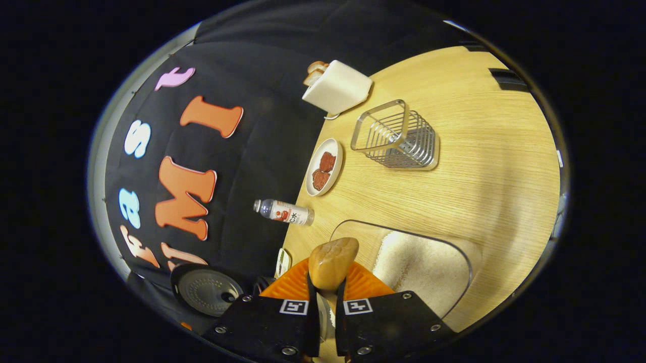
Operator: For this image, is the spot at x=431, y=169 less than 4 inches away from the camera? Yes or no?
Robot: No.
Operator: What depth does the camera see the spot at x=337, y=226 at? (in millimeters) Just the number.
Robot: 391
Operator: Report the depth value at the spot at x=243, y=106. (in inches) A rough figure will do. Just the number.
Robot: 22
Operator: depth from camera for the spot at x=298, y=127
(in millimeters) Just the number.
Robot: 681
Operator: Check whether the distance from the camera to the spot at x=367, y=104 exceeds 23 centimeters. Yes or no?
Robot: Yes.
